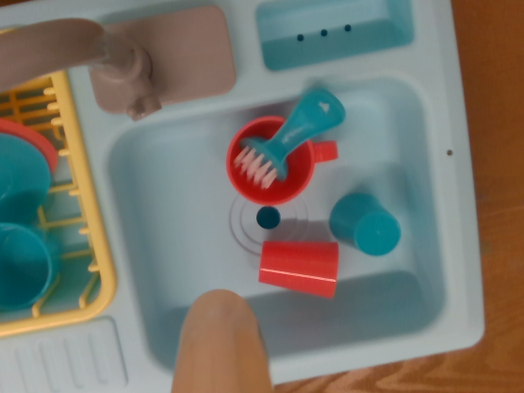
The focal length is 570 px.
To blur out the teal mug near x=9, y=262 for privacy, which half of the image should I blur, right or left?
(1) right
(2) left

2

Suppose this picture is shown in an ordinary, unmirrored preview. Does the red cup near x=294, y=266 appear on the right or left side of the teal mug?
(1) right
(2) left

1

